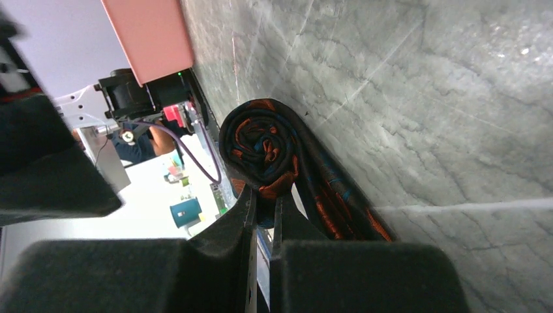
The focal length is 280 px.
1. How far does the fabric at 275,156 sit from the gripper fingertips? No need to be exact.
The fabric at 275,156 is 2 centimeters away.
